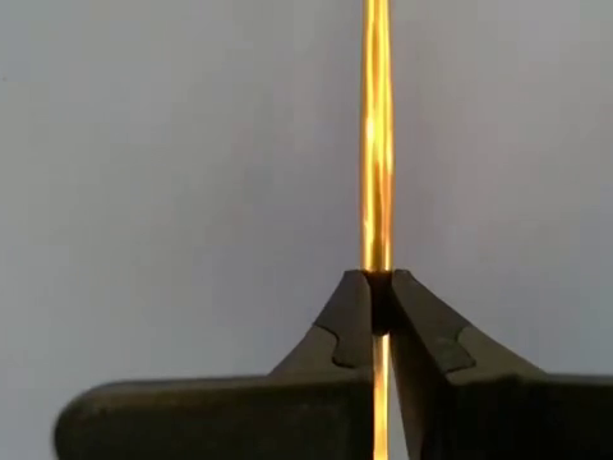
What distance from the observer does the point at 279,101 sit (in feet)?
0.389

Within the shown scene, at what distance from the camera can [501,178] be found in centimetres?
12.0

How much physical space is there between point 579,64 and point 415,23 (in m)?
0.052

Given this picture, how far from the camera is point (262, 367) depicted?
0.121 meters

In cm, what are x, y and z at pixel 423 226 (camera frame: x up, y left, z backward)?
(0.1, -3.5, -12.0)

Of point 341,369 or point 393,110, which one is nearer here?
point 341,369

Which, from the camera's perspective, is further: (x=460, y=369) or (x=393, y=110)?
(x=393, y=110)

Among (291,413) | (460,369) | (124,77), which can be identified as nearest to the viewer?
(291,413)

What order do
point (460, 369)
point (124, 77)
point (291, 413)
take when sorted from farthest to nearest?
1. point (124, 77)
2. point (460, 369)
3. point (291, 413)

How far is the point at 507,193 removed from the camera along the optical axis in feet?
0.393

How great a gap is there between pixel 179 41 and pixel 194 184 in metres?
0.040

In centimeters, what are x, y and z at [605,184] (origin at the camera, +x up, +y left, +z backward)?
(1.4, -9.2, -12.0)

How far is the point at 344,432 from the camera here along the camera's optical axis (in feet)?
0.115

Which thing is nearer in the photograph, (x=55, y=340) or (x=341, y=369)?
(x=341, y=369)

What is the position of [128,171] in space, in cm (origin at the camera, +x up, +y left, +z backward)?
(1.6, 5.0, -11.9)

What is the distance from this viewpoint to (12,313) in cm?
12.0

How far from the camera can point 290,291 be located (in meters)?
0.120

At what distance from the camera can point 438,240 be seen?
120 mm

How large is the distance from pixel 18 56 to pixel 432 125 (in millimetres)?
118

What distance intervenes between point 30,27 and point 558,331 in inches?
6.97

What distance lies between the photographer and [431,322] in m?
0.074

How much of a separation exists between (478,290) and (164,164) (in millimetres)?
99

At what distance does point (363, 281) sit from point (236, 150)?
0.053 metres
